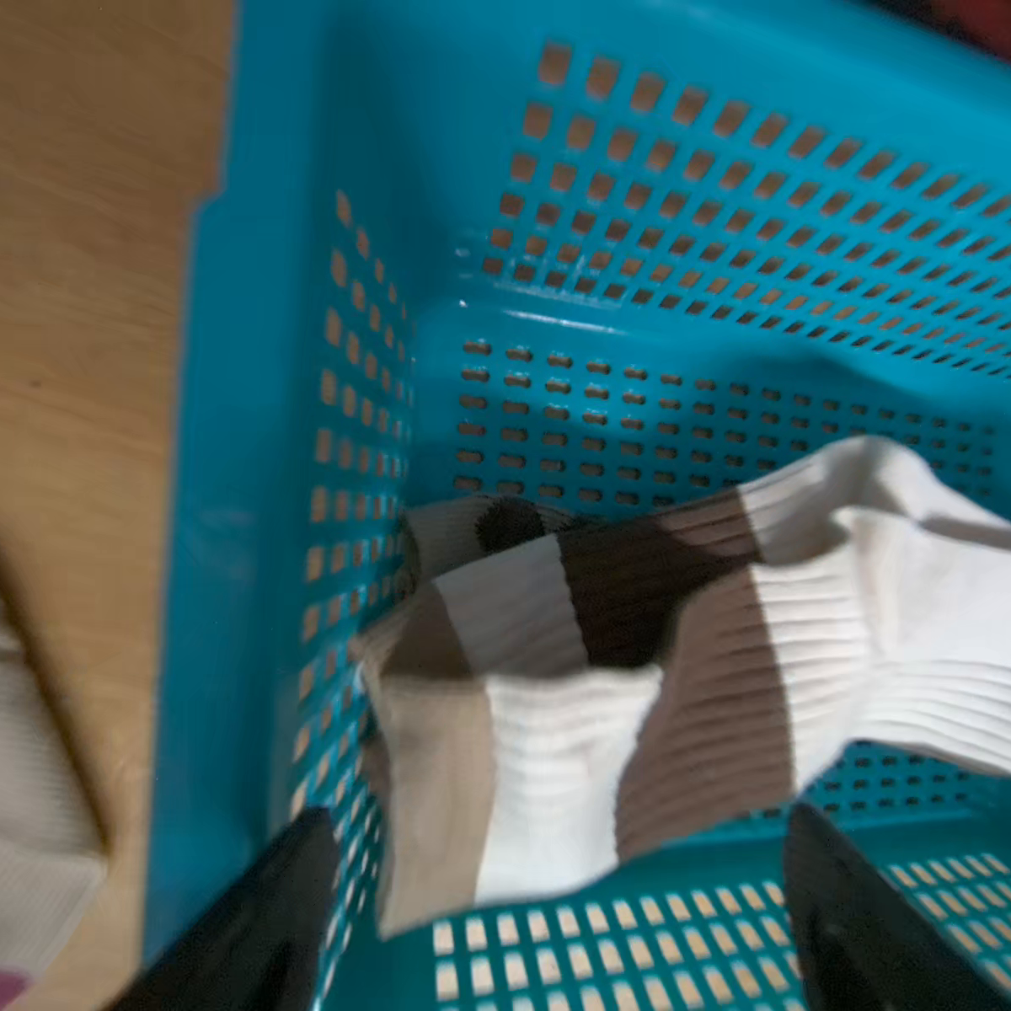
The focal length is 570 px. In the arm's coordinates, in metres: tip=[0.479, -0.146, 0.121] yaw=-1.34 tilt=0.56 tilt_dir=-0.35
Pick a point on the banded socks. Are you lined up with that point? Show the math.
Banded socks: pixel (944, 631)
Where the gripper would land: (483, 735)
Error right in the picture ~ 0.153 m
Error up in the picture ~ 0.012 m
Picture right, in the arm's axes = (cos(yaw), sin(yaw)) = (cos(-1.34), sin(-1.34)) = (0.229, -0.973)
Picture up, in the arm's axes = (-sin(yaw), cos(yaw)) = (0.973, 0.229)
Move = error right * picture right + error up * picture up = 0.153 * (0.229, -0.973) + 0.012 * (0.973, 0.229) = (0.047, -0.146) m
Target = tip + move = (0.479, -0.146) + (0.047, -0.146) = (0.526, -0.292) m
Length of the move = sqrt(0.047**2 + (-0.146)**2) = 0.153 m
Lined up (within 0.02 m)? 0.153 >= 0.02, so no
